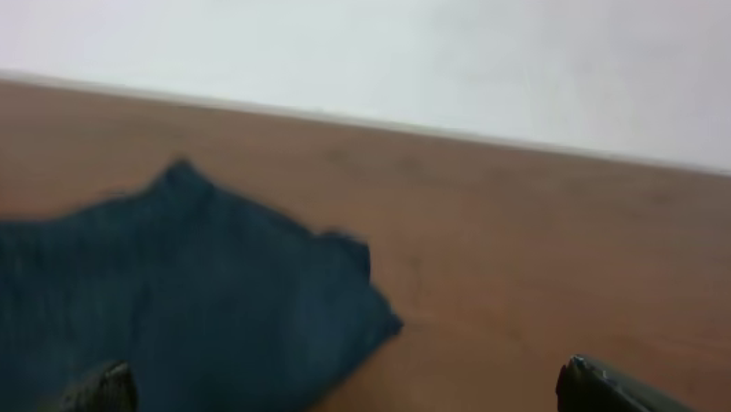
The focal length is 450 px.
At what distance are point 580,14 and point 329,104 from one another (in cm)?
31.0

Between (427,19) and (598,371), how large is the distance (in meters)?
0.51

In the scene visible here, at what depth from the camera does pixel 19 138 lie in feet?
1.51

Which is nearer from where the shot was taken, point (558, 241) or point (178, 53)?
point (558, 241)

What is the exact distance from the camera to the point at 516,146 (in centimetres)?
61.2

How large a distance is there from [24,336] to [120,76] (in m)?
0.44

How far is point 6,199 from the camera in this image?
1.229ft

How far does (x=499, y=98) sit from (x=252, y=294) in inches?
16.75

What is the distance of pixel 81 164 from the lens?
1.427 feet

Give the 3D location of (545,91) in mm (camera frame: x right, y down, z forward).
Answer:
(224, -142, 570)

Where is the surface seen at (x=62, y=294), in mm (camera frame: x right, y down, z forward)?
(-188, 55, 266)

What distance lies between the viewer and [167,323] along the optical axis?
0.26 meters

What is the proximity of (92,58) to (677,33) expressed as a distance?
2.342 feet

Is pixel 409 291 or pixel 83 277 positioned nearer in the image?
pixel 83 277

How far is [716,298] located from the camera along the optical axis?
398 millimetres

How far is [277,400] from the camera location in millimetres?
238

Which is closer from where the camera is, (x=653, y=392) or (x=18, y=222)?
(x=653, y=392)

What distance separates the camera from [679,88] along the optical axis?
22.08 inches

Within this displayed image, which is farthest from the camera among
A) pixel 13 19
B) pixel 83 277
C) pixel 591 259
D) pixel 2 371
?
pixel 13 19

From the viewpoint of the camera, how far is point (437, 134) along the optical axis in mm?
607

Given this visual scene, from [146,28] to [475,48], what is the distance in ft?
1.33

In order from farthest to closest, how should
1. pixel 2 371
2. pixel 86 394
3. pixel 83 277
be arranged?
1. pixel 83 277
2. pixel 2 371
3. pixel 86 394

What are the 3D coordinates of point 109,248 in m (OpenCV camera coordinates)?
(-0.180, 0.030, 0.304)
